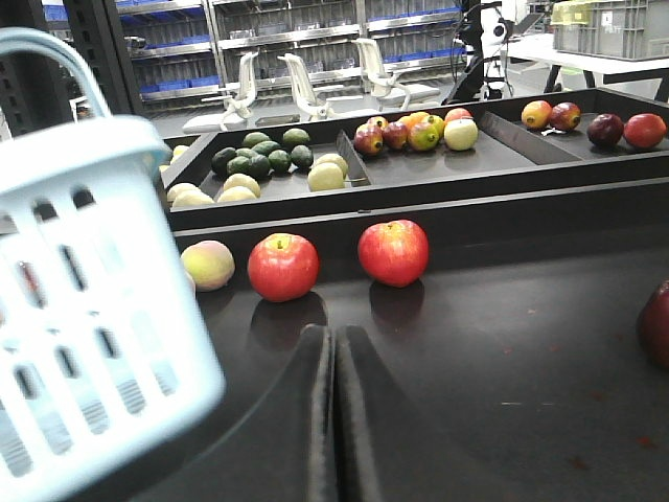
depth from camera for the red apple near (284, 264)
No need to be exact. Write numbers in words.
Sixty-eight centimetres.
Could you tell me the width of the red apple near (284, 264)? No need to be exact. Write numbers in words.
Ten centimetres.
What is the true 3D distance from the basket near (79, 328) to the red apple near (284, 264)? No need to be exact. Write numbers in words.
Forty-two centimetres.
